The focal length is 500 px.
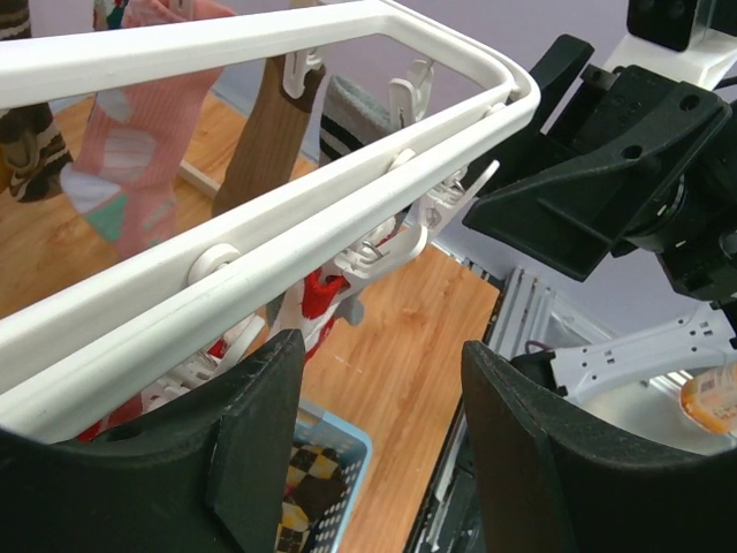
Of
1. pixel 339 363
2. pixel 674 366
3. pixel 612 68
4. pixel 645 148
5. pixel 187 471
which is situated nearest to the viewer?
pixel 187 471

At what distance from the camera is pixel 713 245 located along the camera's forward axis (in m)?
0.32

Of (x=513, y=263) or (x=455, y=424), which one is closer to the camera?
(x=455, y=424)

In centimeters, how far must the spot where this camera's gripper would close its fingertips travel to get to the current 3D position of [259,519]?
6.3

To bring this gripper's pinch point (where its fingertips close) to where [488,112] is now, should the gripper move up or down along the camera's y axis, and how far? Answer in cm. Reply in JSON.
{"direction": "up", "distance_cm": 8.8}

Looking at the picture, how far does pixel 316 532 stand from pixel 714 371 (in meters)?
0.76

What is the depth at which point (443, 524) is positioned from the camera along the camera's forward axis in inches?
23.74

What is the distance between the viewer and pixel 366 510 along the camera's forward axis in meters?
0.58

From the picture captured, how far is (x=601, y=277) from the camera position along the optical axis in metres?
0.86

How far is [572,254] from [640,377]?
0.39 metres

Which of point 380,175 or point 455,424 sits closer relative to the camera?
point 380,175

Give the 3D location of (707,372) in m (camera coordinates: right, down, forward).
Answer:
(0.608, 0.172, 0.862)

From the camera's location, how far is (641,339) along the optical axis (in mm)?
555

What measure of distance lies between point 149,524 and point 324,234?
0.259 feet

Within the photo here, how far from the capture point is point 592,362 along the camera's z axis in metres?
0.57

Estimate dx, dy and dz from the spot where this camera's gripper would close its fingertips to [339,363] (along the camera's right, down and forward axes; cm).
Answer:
(-4.3, 9.7, 52.1)

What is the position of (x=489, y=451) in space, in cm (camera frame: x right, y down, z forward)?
(2.6, 3.7, 10.4)

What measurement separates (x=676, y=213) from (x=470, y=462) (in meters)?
0.47

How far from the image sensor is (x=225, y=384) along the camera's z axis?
0.10m

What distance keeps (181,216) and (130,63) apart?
572 mm

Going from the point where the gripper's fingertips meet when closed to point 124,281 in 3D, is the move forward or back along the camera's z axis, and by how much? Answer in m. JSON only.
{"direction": "back", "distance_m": 0.049}

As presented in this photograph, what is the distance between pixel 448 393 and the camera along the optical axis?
0.71m

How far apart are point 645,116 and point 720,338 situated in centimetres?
40.5

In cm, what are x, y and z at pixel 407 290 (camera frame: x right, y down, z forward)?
(6.2, 2.3, 78.7)

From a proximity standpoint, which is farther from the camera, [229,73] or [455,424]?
[229,73]

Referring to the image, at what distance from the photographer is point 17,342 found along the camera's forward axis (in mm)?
87

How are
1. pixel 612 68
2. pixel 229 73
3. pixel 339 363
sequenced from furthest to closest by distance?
1. pixel 229 73
2. pixel 339 363
3. pixel 612 68
